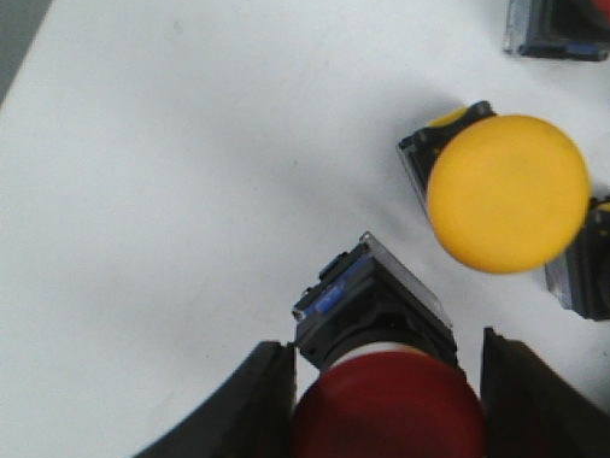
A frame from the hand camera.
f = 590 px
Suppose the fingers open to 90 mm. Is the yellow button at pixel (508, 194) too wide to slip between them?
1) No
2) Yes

1)

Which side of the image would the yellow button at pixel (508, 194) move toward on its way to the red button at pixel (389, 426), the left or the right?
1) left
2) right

1)

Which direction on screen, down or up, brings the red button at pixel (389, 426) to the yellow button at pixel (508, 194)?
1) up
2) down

1)

